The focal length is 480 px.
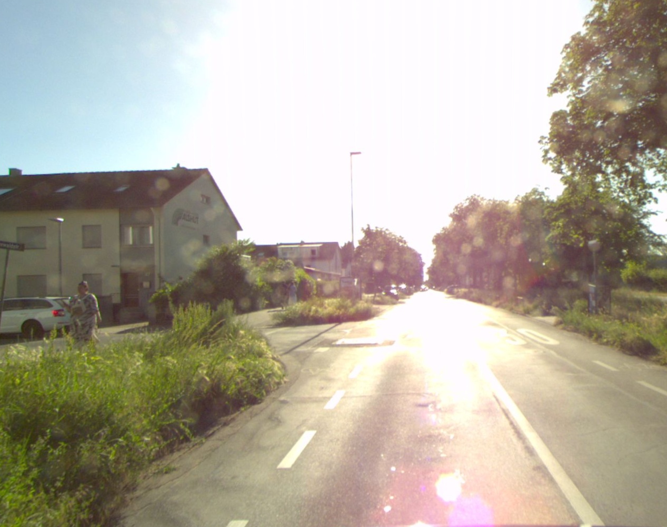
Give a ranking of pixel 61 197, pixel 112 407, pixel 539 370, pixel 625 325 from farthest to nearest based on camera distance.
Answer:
pixel 61 197 > pixel 625 325 > pixel 539 370 > pixel 112 407

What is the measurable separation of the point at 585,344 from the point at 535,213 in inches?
732

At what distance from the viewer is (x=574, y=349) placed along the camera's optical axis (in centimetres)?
1063

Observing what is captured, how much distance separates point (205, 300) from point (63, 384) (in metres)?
18.9

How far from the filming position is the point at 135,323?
25889mm

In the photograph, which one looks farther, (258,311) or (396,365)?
(258,311)

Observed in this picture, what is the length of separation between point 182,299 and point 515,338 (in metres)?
15.5

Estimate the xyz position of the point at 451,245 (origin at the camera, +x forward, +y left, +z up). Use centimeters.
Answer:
(6182, -1613, 237)

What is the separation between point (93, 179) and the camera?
3444 cm

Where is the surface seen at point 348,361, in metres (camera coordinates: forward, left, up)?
(10.47, -0.41, -2.14)

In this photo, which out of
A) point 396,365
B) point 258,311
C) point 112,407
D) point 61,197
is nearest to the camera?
point 112,407

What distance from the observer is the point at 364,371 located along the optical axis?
919 cm

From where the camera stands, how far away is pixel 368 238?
129ft

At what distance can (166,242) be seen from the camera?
96.3ft

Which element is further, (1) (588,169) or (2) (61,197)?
(2) (61,197)

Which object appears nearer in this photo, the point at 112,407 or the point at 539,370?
the point at 112,407

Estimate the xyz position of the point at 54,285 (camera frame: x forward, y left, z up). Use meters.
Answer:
(30.55, 15.13, -1.32)

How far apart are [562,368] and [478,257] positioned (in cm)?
4847

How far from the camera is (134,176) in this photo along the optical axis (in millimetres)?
35339

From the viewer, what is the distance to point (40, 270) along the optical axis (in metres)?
30.8

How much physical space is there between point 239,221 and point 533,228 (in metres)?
21.9

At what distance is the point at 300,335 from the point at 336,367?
257 inches

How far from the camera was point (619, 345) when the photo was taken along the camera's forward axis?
9.50 meters
